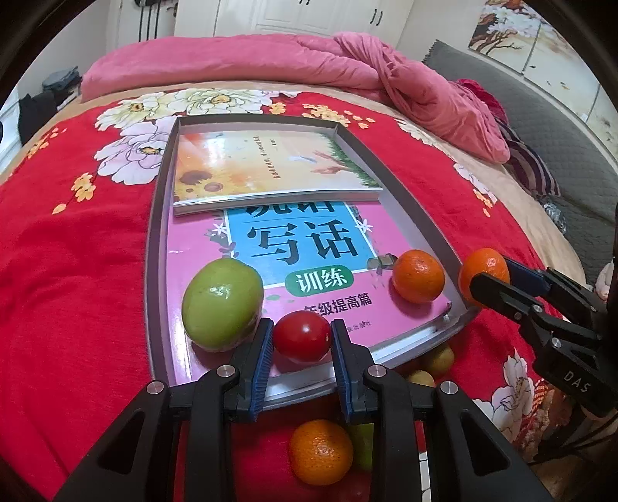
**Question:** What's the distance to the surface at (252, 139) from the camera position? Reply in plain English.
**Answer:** Seen from the camera, the surface at (252, 139) lies at a depth of 24.6 cm.

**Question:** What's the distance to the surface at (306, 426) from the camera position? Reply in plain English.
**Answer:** Seen from the camera, the surface at (306, 426) lies at a depth of 10.0 cm.

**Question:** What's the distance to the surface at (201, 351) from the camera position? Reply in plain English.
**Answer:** Seen from the camera, the surface at (201, 351) lies at a depth of 11.6 cm.

